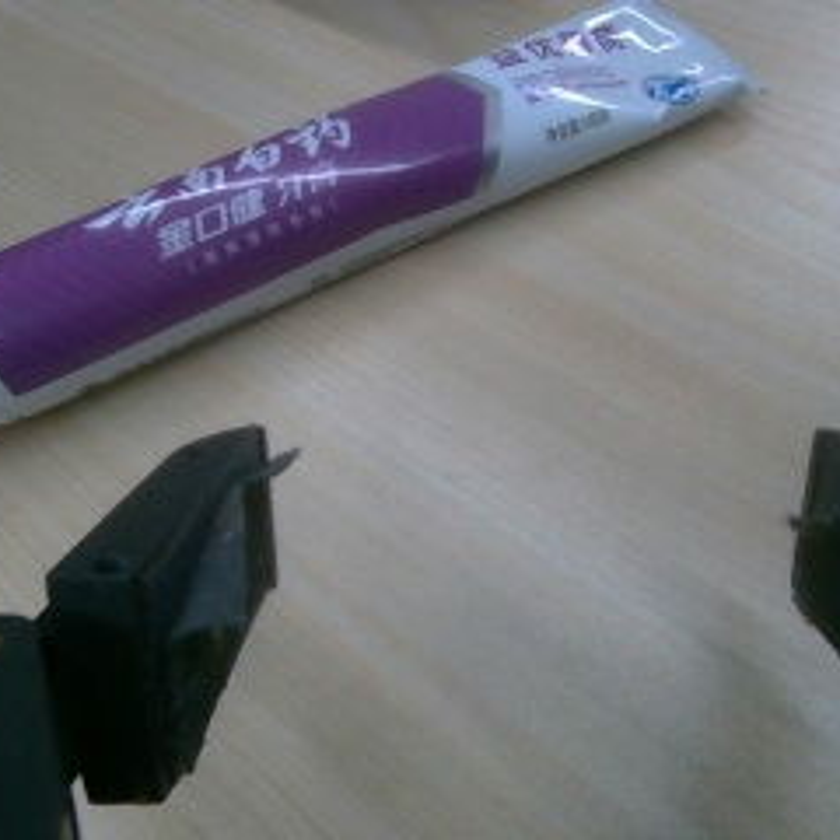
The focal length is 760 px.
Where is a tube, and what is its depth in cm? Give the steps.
Pixel: (250, 194)
Edges: (252, 146), (313, 287)
Span in pixels = √((313 − 252)² + (287 − 146)²) = 154 px
Real span ≈ 3.0 cm
Distance = focal length × real span / span in pixels = 760 × 3.0 / 154 = 14.8 cm
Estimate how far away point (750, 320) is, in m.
0.15
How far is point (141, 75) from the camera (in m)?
0.22
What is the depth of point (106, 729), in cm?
6.5
